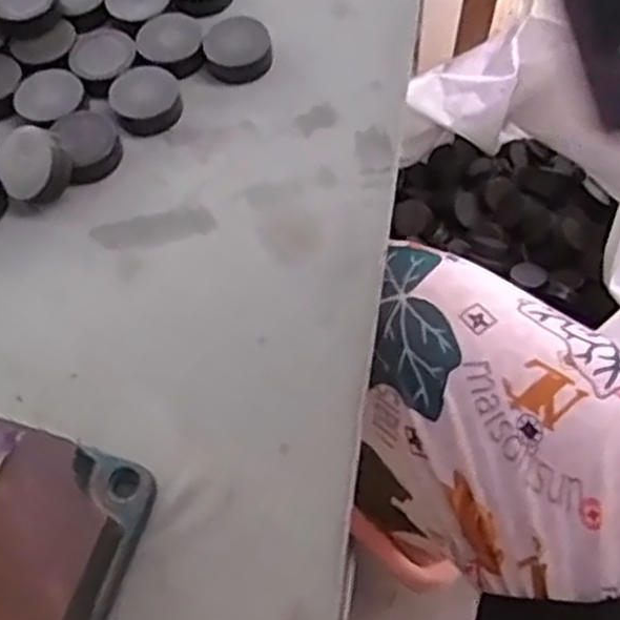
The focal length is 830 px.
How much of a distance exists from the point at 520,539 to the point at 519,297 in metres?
0.12

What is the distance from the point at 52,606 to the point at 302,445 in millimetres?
109

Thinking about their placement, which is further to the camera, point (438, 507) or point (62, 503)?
point (438, 507)

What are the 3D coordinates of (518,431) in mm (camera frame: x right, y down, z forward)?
(103, 60, 408)

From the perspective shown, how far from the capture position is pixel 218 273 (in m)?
0.37

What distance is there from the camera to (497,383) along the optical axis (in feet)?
1.35

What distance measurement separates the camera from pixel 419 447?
1.411 feet

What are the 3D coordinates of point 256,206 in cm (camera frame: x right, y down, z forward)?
(-2.5, -4.8, 38.8)

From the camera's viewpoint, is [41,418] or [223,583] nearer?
[223,583]

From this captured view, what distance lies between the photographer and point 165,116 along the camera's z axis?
0.40m

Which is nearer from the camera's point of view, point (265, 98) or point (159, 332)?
point (159, 332)

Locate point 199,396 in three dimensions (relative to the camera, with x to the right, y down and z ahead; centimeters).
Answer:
(-4.6, 3.6, 34.7)

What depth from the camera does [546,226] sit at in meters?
0.40

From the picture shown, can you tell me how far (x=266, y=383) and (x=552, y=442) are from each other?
149mm

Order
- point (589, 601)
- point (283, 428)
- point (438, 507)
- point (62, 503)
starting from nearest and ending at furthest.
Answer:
1. point (62, 503)
2. point (283, 428)
3. point (589, 601)
4. point (438, 507)

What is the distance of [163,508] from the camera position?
31.8cm

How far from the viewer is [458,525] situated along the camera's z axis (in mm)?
430

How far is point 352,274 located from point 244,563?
0.435 feet

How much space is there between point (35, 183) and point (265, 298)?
11.5cm

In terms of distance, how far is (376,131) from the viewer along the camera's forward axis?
399 mm

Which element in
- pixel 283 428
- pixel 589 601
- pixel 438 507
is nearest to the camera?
pixel 283 428

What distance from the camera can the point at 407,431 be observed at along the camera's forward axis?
0.43 m
